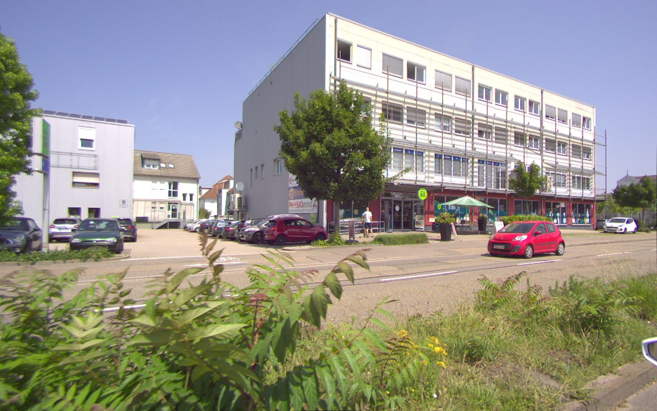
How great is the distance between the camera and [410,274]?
8946 mm

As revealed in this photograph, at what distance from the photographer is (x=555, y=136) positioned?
121ft

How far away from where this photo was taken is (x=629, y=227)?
33196 mm

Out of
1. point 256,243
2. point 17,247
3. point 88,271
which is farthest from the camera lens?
point 256,243

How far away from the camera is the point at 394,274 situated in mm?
8971

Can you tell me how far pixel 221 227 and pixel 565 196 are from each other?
1446 inches

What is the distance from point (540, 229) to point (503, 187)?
58.7 ft

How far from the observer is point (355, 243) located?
1603 cm

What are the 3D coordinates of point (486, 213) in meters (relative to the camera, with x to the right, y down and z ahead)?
(14.24, 0.48, 30.85)

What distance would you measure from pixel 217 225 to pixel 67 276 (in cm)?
2114

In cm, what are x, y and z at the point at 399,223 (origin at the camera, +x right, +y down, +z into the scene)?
(624, 135, 3077)

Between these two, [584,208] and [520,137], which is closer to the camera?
[520,137]

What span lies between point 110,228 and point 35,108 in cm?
451

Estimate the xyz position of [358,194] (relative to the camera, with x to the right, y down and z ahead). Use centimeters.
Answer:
(130, -62, 1577)

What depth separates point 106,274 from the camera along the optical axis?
8789 millimetres

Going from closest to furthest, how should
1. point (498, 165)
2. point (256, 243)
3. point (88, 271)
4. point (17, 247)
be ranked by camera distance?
1. point (88, 271)
2. point (17, 247)
3. point (256, 243)
4. point (498, 165)

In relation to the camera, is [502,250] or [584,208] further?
[584,208]

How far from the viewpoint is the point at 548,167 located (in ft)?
118

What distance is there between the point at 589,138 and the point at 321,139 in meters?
41.1

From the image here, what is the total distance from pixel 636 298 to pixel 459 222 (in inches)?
1000

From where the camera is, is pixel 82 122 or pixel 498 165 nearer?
pixel 82 122

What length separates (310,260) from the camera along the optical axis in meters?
11.6

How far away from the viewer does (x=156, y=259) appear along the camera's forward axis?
11055 mm
